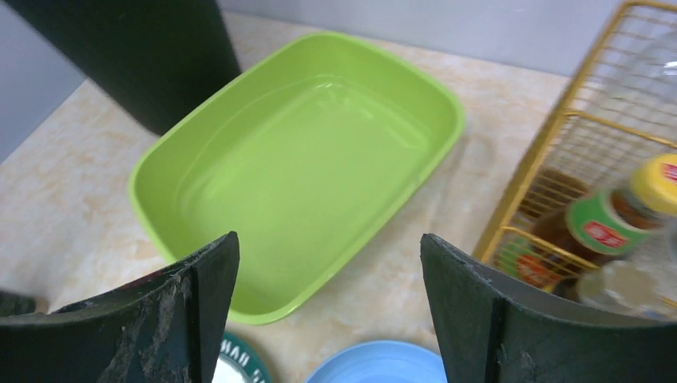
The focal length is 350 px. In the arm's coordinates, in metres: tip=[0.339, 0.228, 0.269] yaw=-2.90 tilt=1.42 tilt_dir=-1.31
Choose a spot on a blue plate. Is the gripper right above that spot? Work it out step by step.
Blue plate: pixel (379, 361)
Going straight down, the gripper lands at: (359, 339)
Error right in the picture ≈ 0.019 m
Error up in the picture ≈ -0.022 m
Picture right, in the arm's axes = (cos(yaw), sin(yaw)) = (cos(-2.90), sin(-2.90)) = (-0.971, -0.239)
Picture up, in the arm's axes = (-sin(yaw), cos(yaw)) = (0.239, -0.971)
Move = error right × picture right + error up × picture up = 0.019 × (-0.971, -0.239) + (-0.022) × (0.239, -0.971) = (-0.024, 0.017) m
Target = tip + move = (0.339, 0.228) + (-0.024, 0.017) = (0.315, 0.245) m
Length of the move = √((-0.024)² + 0.017²) = 0.029 m
Lined up (within 0.02 m)? 0.029 ≥ 0.02, so no
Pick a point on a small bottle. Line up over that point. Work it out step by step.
Small bottle: pixel (600, 227)
Going straight down, the gripper lands at: (359, 339)
Error right in the picture ≈ 0.157 m
Error up in the picture ≈ 0.032 m
Picture right, in the arm's axes = (cos(yaw), sin(yaw)) = (cos(-2.90), sin(-2.90)) = (-0.971, -0.239)
Picture up, in the arm's axes = (-sin(yaw), cos(yaw)) = (0.239, -0.971)
Move = error right × picture right + error up × picture up = 0.157 × (-0.971, -0.239) + 0.032 × (0.239, -0.971) = (-0.145, -0.069) m
Target = tip + move = (0.339, 0.228) + (-0.145, -0.069) = (0.194, 0.159) m
Length of the move = √((-0.145)² + (-0.069)²) = 0.161 m
Lined up before moving (within 0.02 m)? 0.161 ≥ 0.02, so no
